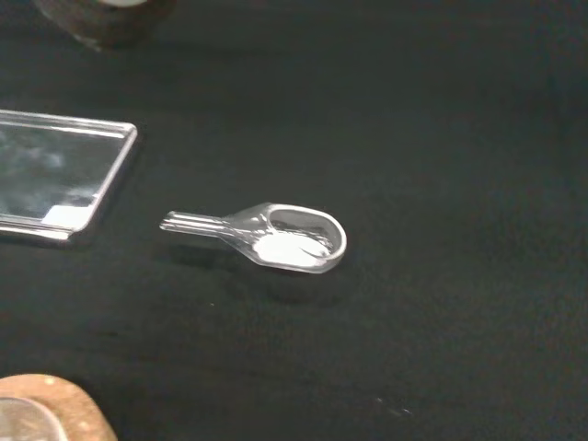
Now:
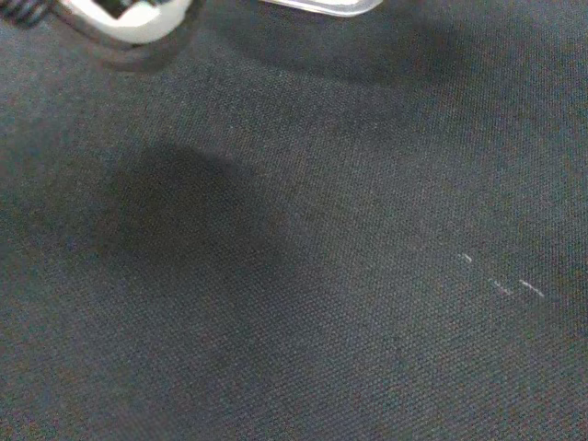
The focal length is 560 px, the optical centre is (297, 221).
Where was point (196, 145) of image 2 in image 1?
[254, 346]
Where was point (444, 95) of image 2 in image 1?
[375, 309]
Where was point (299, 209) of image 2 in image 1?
[306, 377]
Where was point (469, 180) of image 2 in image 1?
[387, 356]
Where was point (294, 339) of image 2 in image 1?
out of view
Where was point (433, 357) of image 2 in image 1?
out of view
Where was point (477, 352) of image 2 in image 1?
out of view
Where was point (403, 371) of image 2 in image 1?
out of view
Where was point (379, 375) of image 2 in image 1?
out of view
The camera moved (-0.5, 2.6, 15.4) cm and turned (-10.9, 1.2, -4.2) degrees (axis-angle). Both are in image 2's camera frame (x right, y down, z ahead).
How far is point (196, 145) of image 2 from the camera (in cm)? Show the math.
In image 1: (254, 346)
Lens distortion: small
With the camera's turn undone = (254, 346) rotated by (10.9, -1.2, 4.2) degrees = (238, 234)
Disparity in y = 234 - 145 = 89 px
Pixels from centre = 234 - 221 = 13 px
Depth = (focal length * move down - pixels from centre * move ahead) / disparity = (560 * 2.6 - 13 * 15.4) / 89 = (1456 - 200.2) / 89 = 1255.8 / 89 = 14.1 cm
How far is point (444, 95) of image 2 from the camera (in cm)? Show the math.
In image 1: (375, 309)
Lens distortion: small
With the camera's turn undone = (375, 309) rotated by (10.9, -1.2, 4.2) degrees = (359, 207)
Disparity in y = 207 - 95 = 112 px
Pixels from centre = 207 - 221 = -14 px
Depth = (focal length * move down - pixels from centre * move ahead) / disparity = (560 * 2.6 - (-14) * 15.4) / 112 = (1456 - (-215.6)) / 112 = 1671.6 / 112 = 14.9 cm
